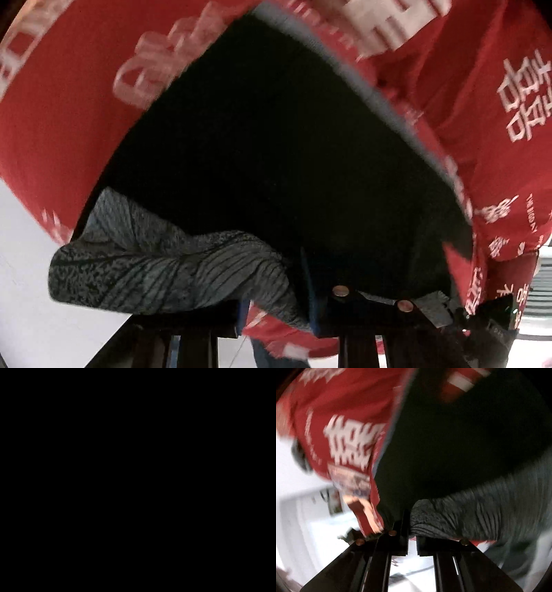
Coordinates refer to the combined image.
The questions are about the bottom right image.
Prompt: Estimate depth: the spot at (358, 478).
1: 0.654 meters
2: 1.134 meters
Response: 1: 0.654 meters

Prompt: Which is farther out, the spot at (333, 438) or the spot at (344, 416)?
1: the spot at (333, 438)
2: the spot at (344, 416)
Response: 1: the spot at (333, 438)

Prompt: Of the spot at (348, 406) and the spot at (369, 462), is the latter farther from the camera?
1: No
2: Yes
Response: 2: Yes

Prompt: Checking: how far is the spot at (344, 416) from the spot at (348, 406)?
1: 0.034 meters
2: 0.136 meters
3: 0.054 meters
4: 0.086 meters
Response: 3: 0.054 meters

